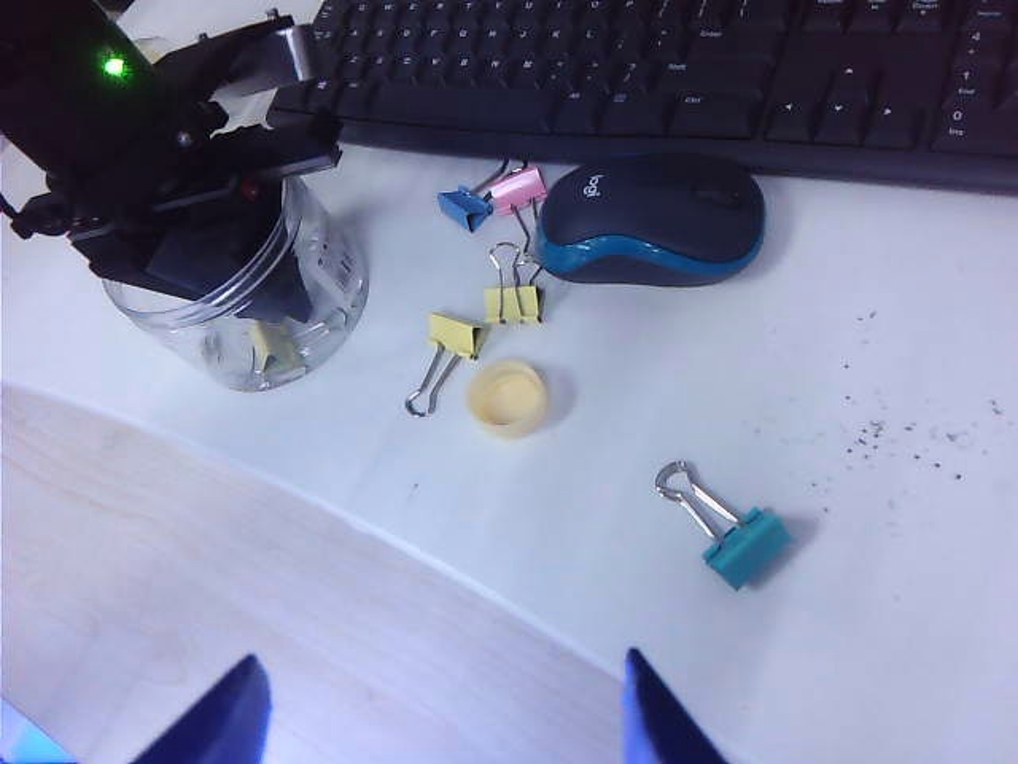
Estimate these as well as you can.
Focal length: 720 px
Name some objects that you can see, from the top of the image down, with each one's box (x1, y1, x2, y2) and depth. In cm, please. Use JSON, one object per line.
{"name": "black keyboard", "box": [269, 0, 1018, 193], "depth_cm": 29.5}
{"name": "black computer mouse", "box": [538, 154, 765, 286], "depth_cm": 29.1}
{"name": "pink binder clip", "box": [488, 167, 547, 215], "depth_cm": 35.6}
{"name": "teal binder clip", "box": [437, 186, 493, 232], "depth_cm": 36.2}
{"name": "yellow binder clip", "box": [484, 242, 542, 325], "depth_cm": 32.4}
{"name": "yellow binder clip", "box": [404, 314, 487, 417], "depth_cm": 32.3}
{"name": "beige round cap", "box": [466, 360, 547, 438], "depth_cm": 30.4}
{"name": "teal binder clip", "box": [655, 462, 792, 589], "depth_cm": 23.8}

